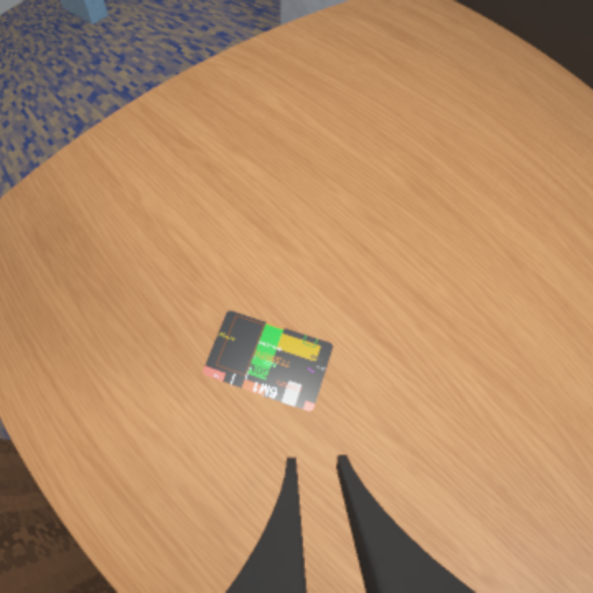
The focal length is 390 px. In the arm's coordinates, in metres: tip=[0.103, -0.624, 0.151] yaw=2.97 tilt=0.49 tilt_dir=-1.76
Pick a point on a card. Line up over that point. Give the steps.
Card: at (269, 359)
Spot straight below the gripper: (304, 459)
Gap right in the picture ≈ -0.023 m
Gap up in the picture ≈ 0.073 m
Picture right, in the arm's axes = (cos(yaw), sin(yaw)) = (cos(2.97), sin(2.97)) = (-0.985, 0.171)
Picture up, in the arm's axes = (-sin(yaw), cos(yaw)) = (-0.171, -0.985)
Move = gap right × picture right + gap up × picture up = -0.023 × (-0.985, 0.171) + 0.073 × (-0.171, -0.985) = (0.010, -0.076) m
Goal = tip + move = (0.103, -0.624) + (0.010, -0.076) = (0.113, -0.700) m
Distance to move = √(0.010² + (-0.076)²) = 0.077 m
Lined up to begin with (within 0.02 m)? 0.077 ≥ 0.02, so no
